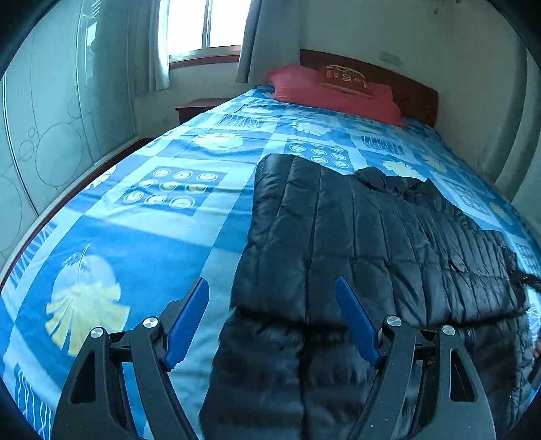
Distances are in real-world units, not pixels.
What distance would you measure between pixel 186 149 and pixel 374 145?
0.562 meters

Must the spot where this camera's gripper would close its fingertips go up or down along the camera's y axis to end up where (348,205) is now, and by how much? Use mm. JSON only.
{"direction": "up", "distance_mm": 58}

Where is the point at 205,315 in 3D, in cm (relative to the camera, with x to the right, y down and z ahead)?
(-6.2, 8.2, 17.1)

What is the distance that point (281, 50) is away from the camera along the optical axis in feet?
3.559

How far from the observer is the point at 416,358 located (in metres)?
0.057

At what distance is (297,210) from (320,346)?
0.131 meters

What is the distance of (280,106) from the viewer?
88.1 cm

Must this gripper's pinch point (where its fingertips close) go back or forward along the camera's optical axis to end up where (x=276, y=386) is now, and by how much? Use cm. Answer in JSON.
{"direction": "back", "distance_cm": 2.2}

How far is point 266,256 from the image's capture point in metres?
0.168

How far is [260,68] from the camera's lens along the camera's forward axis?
1.187 m

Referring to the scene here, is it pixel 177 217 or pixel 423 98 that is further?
pixel 423 98

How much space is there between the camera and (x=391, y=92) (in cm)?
105.1

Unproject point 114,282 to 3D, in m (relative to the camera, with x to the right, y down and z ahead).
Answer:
(-0.178, 0.063, 0.177)

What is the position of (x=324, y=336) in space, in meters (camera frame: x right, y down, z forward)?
(0.038, 0.083, 0.135)

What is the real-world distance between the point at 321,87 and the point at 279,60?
48.7cm

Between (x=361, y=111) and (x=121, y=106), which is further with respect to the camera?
(x=121, y=106)

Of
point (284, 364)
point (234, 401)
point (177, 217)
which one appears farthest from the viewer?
point (177, 217)

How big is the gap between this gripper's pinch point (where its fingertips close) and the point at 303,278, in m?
0.039

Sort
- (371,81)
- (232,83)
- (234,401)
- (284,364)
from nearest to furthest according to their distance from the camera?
(234,401) < (284,364) < (371,81) < (232,83)

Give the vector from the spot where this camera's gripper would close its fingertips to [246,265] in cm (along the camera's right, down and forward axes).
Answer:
(-2.1, -0.3, 3.5)

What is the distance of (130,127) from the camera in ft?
5.488

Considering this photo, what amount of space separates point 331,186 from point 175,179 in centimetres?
26.8

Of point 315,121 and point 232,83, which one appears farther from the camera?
point 232,83

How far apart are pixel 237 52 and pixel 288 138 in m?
1.387

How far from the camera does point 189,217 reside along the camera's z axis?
0.269 meters

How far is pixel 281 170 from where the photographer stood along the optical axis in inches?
10.12

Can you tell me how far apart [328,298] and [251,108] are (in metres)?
0.873
